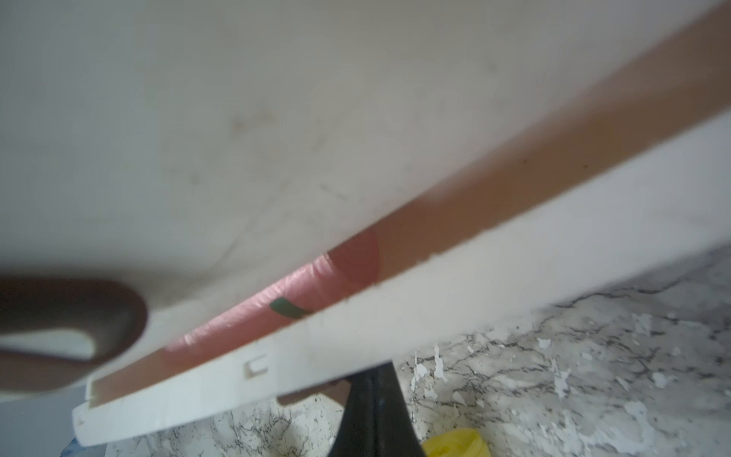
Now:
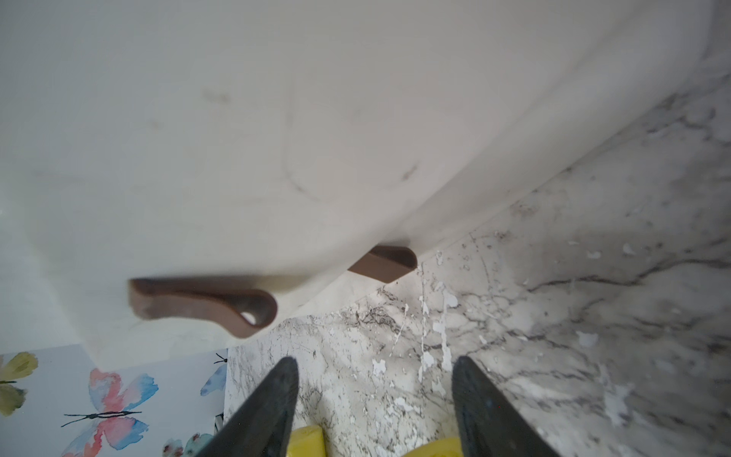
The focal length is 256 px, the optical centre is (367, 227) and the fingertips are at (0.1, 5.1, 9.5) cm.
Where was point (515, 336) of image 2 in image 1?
[496, 345]
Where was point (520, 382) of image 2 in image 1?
[499, 379]
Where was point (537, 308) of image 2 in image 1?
[512, 323]
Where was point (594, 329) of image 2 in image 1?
[548, 336]
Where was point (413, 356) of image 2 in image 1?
[406, 369]
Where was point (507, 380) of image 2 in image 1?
[489, 378]
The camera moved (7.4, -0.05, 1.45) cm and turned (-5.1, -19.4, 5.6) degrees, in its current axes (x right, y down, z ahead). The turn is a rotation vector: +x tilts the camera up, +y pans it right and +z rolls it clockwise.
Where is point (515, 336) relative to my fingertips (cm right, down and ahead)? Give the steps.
Match in image 1: (496, 345)
Lens distortion: small
With the camera's turn undone = (496, 345) rotated by (5.1, 19.4, -5.6) degrees = (638, 327)
Parallax in x = 638 - 515 = 123 px
Pixels from centre = 638 - 367 = 271 px
Depth = (focal length · move right - pixels from centre · move ahead) / parallax = (256 · 7.4 - 271 · 1.45) / 123 = (1894.4 - 392.95) / 123 = 1501.45 / 123 = 12.2 cm
Right of the camera ≈ 7.1 cm
Down from the camera ≈ 4.9 cm
From the fingertips = (right, down, depth) - fingertips = (7.1, 4.9, 12.2) - (0.1, 5.1, 9.5) = (7.0, -0.2, 2.7) cm
Between the fingers? no
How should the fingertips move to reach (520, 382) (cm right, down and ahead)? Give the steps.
Match in image 1: (499, 379)
Lens distortion: small
With the camera's turn undone = (499, 379) rotated by (5.1, 19.4, -5.6) degrees = (645, 367)
Parallax in x = 645 - 520 = 125 px
Pixels from centre = 645 - 367 = 278 px
Depth = (focal length · move right - pixels from centre · move ahead) / parallax = (256 · 7.4 - 278 · 1.45) / 125 = (1894.4 - 403.1) / 125 = 1491.3 / 125 = 11.9 cm
Right of the camera ≈ 7.1 cm
Down from the camera ≈ 6.8 cm
From the fingertips = (right, down, depth) - fingertips = (7.1, 6.8, 11.9) - (0.1, 5.1, 9.5) = (7.0, 1.7, 2.4) cm
Between the fingers? no
